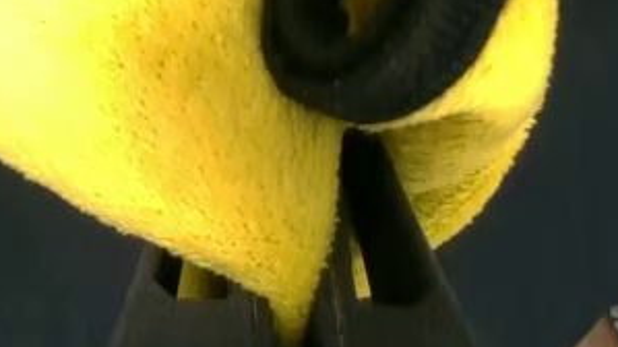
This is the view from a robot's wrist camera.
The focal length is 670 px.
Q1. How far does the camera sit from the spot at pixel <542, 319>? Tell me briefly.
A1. 0.373 meters, roughly.

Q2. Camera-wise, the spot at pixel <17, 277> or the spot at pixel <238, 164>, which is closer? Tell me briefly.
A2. That would be the spot at pixel <238, 164>.

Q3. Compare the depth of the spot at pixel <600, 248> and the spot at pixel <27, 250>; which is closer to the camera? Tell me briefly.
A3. The spot at pixel <27, 250>, I think.

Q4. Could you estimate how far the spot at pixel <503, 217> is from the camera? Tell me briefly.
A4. Depth: 0.359 meters.

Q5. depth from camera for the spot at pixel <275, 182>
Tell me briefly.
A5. Its depth is about 0.081 meters.

